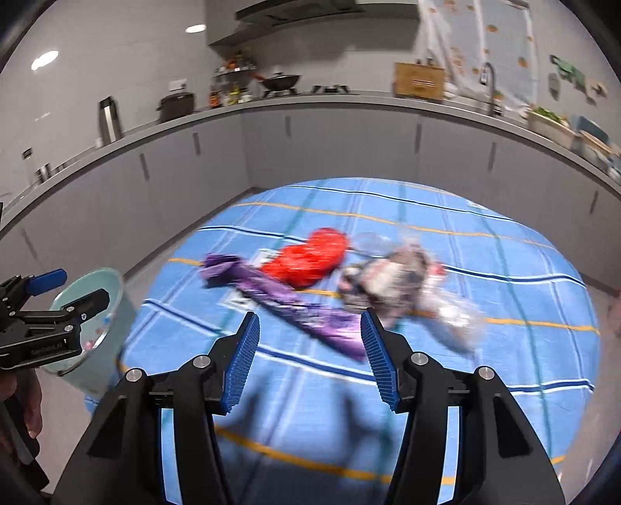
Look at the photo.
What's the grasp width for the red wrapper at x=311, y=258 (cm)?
4.4 cm
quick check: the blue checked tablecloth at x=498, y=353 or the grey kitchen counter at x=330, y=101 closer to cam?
the blue checked tablecloth
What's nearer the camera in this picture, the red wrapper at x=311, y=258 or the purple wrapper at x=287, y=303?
the purple wrapper
